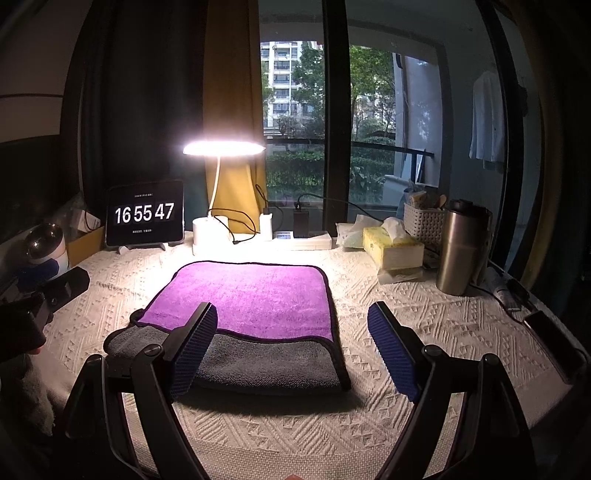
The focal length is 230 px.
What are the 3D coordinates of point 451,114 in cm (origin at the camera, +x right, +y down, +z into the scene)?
(155.9, -124.2, 156.4)

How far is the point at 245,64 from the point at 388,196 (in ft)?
7.961

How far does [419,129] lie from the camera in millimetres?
2041

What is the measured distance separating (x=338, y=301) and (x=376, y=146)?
2.042 meters

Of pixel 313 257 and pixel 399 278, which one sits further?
pixel 313 257

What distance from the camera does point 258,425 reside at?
0.156 metres

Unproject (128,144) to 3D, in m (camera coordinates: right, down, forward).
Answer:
(-0.489, -0.291, 0.506)

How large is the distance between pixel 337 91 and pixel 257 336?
657 millimetres

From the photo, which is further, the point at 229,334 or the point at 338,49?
the point at 338,49

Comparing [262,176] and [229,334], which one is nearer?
[229,334]

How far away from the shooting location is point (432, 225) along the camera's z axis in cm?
48.1

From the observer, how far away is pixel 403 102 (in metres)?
2.189

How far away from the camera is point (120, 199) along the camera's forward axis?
50.9cm

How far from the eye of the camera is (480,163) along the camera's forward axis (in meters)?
1.358

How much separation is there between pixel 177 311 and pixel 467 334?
43.4 centimetres

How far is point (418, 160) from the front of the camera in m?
2.035

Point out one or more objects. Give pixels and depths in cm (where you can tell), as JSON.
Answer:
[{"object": "power strip", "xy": [303, 240], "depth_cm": 54.8}, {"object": "white basket", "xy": [423, 222], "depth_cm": 48.1}, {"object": "tissue box", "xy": [393, 247], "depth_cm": 38.4}, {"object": "steel tumbler", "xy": [462, 247], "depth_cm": 30.1}, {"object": "phone", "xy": [554, 343]}]

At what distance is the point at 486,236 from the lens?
283mm
